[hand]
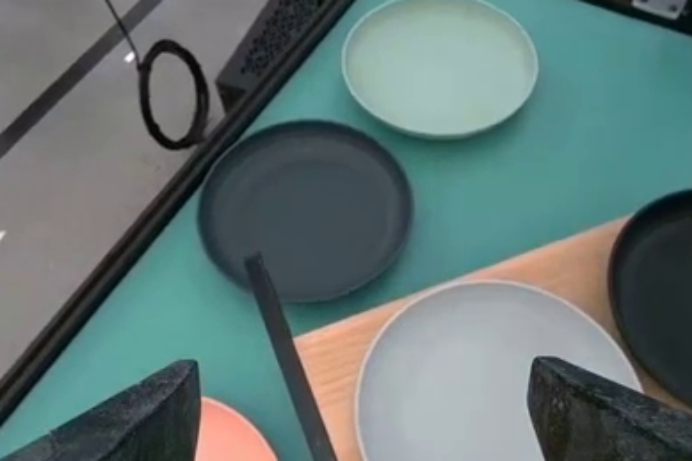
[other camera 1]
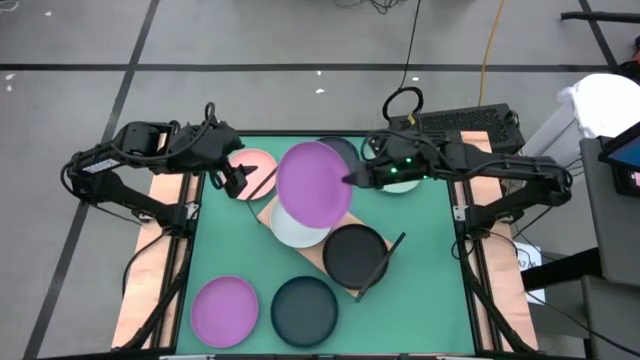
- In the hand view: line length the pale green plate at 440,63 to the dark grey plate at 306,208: 22.9cm
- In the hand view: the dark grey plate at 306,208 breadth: 19.6cm
